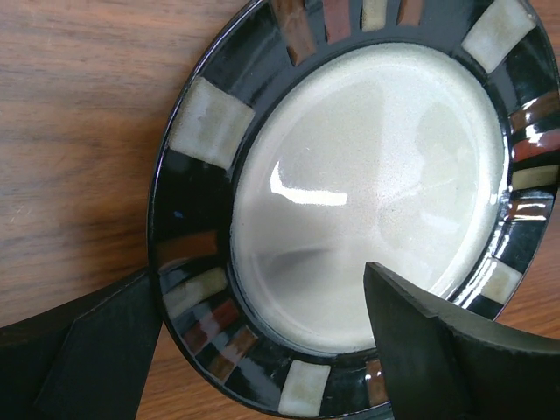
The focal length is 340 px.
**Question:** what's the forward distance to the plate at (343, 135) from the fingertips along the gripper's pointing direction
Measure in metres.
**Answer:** 0.046

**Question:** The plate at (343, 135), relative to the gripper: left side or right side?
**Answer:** right

